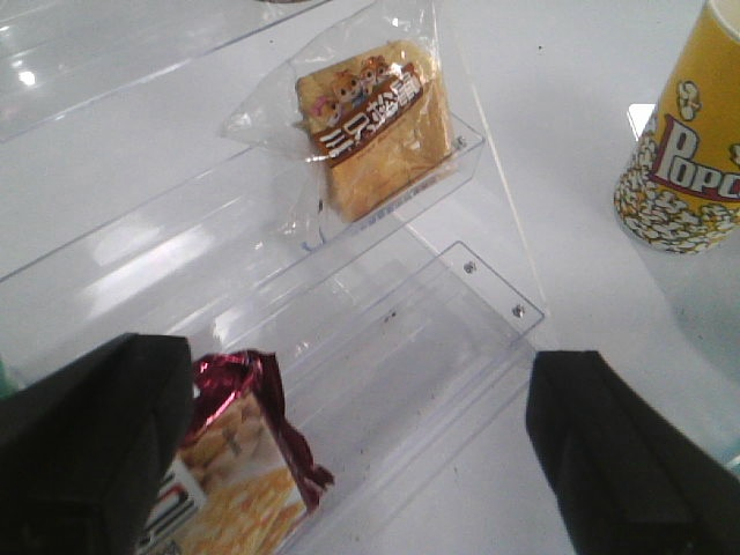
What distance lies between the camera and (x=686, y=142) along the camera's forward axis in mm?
367

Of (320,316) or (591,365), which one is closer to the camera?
(591,365)

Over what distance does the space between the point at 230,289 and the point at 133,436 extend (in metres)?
0.33

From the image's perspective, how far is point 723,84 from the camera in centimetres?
32.6

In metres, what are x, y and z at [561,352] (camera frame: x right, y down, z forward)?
(0.034, 0.018, 0.103)

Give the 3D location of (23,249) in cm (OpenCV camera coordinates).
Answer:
(-25.2, -0.2, 41.5)

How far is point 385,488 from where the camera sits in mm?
333

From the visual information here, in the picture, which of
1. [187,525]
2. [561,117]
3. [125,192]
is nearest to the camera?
[187,525]

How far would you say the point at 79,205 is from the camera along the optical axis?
17.33 inches

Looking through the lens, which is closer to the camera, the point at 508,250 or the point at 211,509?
the point at 211,509

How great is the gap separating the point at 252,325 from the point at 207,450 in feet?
0.53

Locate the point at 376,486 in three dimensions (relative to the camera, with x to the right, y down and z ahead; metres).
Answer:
(0.003, 0.137, 0.333)

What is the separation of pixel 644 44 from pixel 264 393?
55.2 centimetres

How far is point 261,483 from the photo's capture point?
0.26m

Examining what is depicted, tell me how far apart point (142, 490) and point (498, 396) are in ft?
1.04

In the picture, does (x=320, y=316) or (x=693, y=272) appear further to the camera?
(x=693, y=272)

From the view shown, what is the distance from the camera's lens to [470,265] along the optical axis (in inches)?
16.76

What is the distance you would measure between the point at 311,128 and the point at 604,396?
8.01 inches

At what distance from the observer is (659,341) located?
0.40m

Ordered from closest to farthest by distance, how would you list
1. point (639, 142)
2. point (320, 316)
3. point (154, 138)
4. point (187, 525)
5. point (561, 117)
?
point (187, 525), point (320, 316), point (639, 142), point (154, 138), point (561, 117)

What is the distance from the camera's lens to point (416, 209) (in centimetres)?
45.5

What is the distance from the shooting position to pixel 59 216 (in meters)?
0.43

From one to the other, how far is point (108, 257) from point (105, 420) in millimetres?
365
